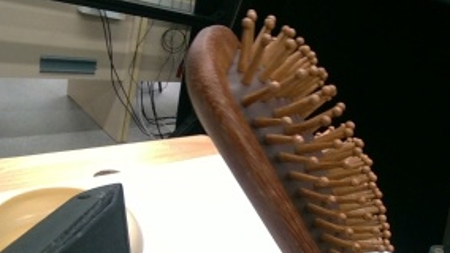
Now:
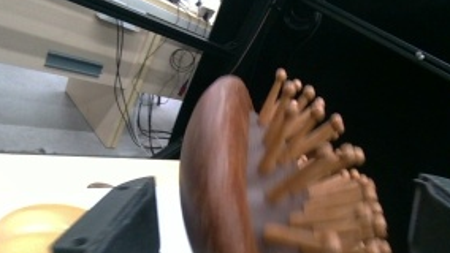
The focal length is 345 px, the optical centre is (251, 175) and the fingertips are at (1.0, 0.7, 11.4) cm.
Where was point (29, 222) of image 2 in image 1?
[29, 211]
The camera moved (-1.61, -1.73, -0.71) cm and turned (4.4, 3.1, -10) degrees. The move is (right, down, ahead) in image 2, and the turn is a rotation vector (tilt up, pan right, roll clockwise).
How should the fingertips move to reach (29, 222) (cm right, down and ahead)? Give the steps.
Match in image 1: (29, 211)
Lens distortion: small
With the camera's turn undone = (29, 211) rotated by (-4.4, -3.1, 10) degrees = (-5, 197)
Shift in x = -5 - 29 = -34 px
Pixels from centre = -5 - 251 = -256 px
Depth = (focal length · move right - pixels from centre · move ahead) / shift = (345 · (-1.61) - (-256) · (-0.71)) / (-34) = (-555.45 - 181.76) / (-34) = -737.21 / (-34) = 21.7 cm
Right of the camera = (x - centre x) · depth / focal length = (29 - 251) · 21.7 / 345 = -14.0 cm
Down from the camera = (y - centre y) · depth / focal length = (222 - 175) · 21.7 / 345 = 3.0 cm
Offset = (right, down, depth) - fingertips = (-14.0, 3.0, 21.7) - (1.0, 0.7, 11.4) = (-15.0, 2.3, 10.3) cm
If I closed now, would that point be between the fingertips? no
